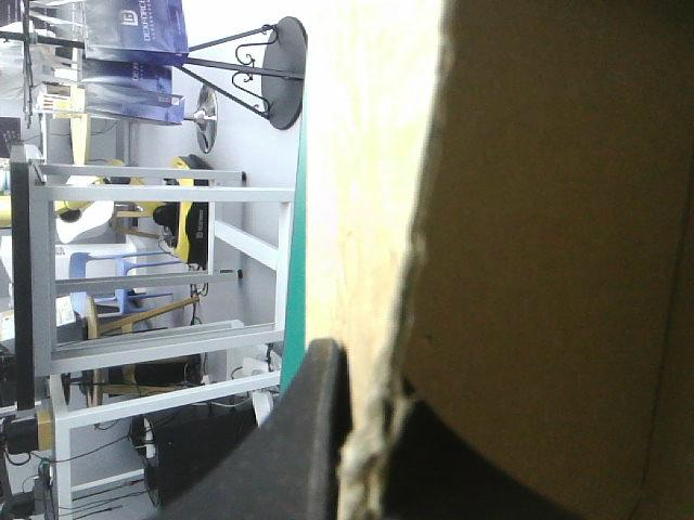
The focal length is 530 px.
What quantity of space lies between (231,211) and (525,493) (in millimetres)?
3598

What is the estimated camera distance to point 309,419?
0.082 m

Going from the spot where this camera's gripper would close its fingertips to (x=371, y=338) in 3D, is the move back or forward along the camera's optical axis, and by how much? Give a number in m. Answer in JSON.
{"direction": "back", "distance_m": 0.024}

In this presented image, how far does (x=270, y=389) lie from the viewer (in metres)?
2.535

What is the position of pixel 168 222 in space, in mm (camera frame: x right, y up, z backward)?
(-1277, 79, -3950)

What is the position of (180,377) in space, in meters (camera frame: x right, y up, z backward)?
(-1.144, -1.022, -3.810)

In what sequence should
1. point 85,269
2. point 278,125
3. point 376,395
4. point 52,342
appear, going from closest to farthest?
1. point 376,395
2. point 52,342
3. point 278,125
4. point 85,269

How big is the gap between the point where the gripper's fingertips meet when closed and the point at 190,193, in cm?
216.2

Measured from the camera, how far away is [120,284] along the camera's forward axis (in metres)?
3.317

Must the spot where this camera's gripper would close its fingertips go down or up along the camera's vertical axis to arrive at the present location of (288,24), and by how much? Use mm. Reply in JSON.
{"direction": "up", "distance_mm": 1110}

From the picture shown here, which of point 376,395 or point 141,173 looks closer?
point 376,395

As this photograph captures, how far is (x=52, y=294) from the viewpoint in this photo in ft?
6.121

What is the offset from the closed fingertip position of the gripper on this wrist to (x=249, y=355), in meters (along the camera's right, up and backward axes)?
(-0.498, -0.627, -2.759)

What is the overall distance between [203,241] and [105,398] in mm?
1181

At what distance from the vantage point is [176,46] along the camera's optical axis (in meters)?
2.379

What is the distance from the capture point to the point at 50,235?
5.921 ft

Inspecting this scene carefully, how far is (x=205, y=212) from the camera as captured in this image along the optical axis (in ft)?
11.877

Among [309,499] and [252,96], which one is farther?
[252,96]

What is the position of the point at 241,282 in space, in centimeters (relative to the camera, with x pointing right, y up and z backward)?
(-65.7, -31.8, -347.8)

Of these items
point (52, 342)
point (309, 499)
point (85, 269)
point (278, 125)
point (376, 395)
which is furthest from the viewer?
point (85, 269)

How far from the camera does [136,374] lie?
3655mm

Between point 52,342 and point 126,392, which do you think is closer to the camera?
point 52,342

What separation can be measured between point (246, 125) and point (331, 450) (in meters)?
3.406

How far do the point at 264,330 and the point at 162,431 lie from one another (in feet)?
2.011

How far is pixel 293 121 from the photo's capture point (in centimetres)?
282.4

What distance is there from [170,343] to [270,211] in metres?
1.066

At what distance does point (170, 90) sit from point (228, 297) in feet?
5.286
